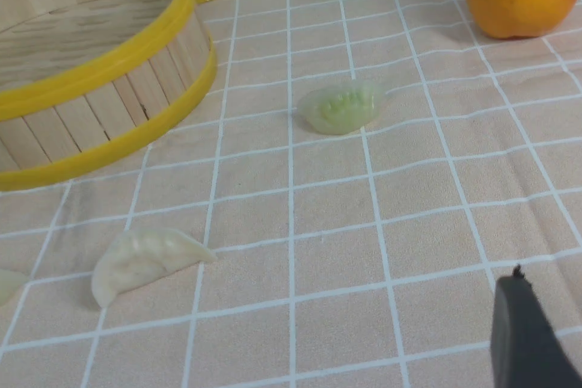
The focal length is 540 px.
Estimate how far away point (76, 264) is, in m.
0.306
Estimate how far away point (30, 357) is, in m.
0.266
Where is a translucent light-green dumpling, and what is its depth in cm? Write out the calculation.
Pixel: (338, 107)
Edges: (305, 118), (384, 98)
Apparent size = √((384 − 305)² + (118 − 98)²) = 81 px
True size ≈ 5.6 cm
Distance = focal length × true size / apparent size = 540 × 5.6 / 81 = 37.3 cm
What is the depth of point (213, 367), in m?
0.248
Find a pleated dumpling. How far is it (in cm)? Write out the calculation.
Pixel: (148, 253)
Edges: (134, 229), (156, 280)
Apparent size = √((156 − 134)² + (280 − 229)²) = 56 px
True size ≈ 3.0 cm
Distance = focal length × true size / apparent size = 540 × 3.0 / 56 = 28.9 cm
